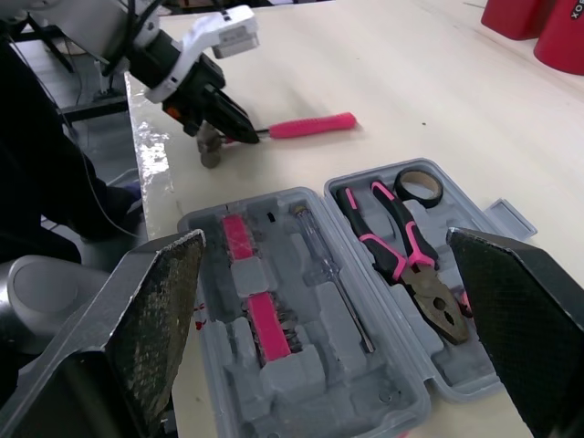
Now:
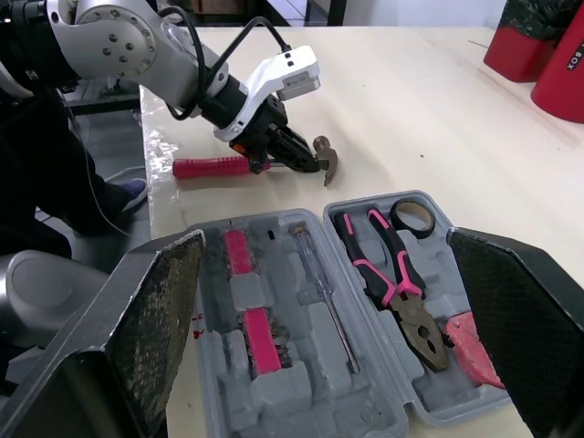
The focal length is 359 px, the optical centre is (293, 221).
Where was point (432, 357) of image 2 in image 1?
[450, 329]
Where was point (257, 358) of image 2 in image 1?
[265, 344]
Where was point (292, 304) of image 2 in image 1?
[298, 286]
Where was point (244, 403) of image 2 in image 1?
[254, 393]
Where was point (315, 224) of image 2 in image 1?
[316, 202]
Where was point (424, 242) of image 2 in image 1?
[433, 211]
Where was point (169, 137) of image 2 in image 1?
[158, 127]
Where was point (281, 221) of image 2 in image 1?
[280, 201]
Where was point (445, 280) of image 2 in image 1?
hidden
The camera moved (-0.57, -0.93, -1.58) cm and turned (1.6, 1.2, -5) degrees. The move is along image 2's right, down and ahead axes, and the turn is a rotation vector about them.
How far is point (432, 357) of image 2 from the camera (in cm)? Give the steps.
In image 1: (450, 329)
Lens distortion: small
Corrected for the turn = (450, 329) rotated by (-1.6, -1.2, 5) degrees = (432, 352)
Disparity in y = 352 - 357 = -5 px, too small to triangulate
Depth ~ 25.3 cm
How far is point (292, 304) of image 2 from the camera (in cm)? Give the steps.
In image 1: (298, 286)
Lens distortion: small
Corrected for the turn = (298, 286) rotated by (-1.6, -1.2, 5) degrees = (284, 296)
Disparity in x = 284 - 292 = -8 px, too small to triangulate
Depth ~ 27.9 cm
